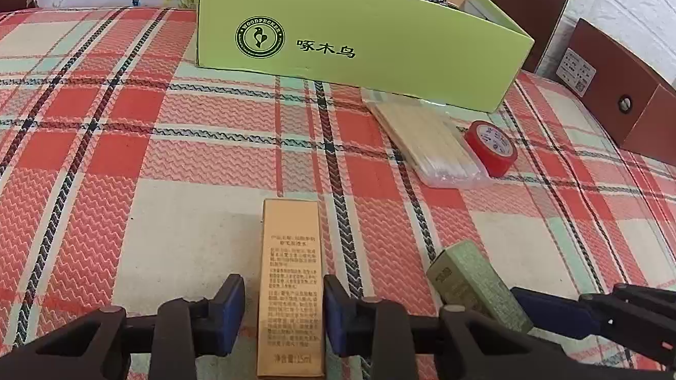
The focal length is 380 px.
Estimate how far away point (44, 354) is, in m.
0.069
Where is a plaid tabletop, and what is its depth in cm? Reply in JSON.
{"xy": [59, 163], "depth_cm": 19.7}
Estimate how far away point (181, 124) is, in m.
0.236
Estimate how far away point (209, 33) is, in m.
0.261
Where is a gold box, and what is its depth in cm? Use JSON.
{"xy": [291, 290], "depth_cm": 13.3}
